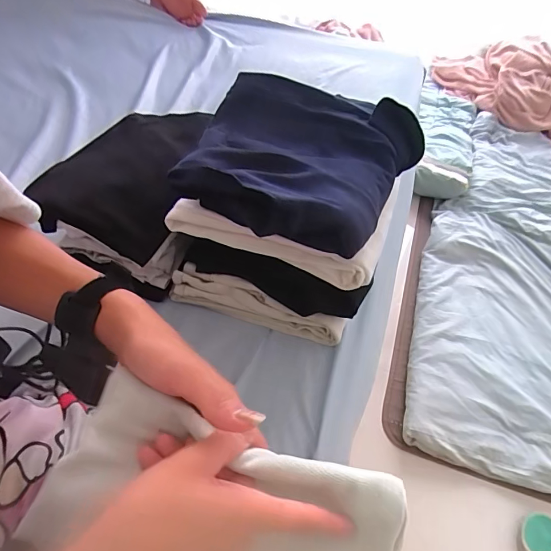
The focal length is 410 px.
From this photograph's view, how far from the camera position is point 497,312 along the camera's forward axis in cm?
114.0

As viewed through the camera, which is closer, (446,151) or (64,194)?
(64,194)

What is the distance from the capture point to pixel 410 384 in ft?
3.25

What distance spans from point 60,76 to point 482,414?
125.0 centimetres

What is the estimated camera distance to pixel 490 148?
160.6 cm

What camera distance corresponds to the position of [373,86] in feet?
3.56

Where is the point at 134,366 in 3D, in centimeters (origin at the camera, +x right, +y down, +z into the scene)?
(-10.2, 6.6, 29.9)

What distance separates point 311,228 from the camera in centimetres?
40.0

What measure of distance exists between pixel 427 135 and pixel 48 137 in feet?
4.27

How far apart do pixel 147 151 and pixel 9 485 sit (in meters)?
0.43

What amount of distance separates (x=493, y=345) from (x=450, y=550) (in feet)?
1.60

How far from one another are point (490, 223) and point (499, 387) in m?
0.56

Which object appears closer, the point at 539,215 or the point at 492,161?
the point at 539,215

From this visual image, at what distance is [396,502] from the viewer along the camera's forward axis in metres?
0.28

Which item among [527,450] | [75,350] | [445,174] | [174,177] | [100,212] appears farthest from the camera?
[445,174]

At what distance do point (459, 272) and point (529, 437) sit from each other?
47.5 cm

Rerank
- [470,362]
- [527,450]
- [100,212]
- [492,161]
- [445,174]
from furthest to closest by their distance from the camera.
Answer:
1. [492,161]
2. [445,174]
3. [470,362]
4. [527,450]
5. [100,212]

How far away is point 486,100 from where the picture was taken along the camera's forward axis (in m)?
1.70

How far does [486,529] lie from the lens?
2.783ft

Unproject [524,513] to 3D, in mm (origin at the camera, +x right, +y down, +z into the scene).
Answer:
(524, 500, 868)

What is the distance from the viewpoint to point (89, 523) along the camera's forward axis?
0.728 feet

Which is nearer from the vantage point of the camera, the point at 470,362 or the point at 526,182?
the point at 470,362

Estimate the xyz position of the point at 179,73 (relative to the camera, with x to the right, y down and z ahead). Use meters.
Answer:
(-0.245, -0.515, 1.051)
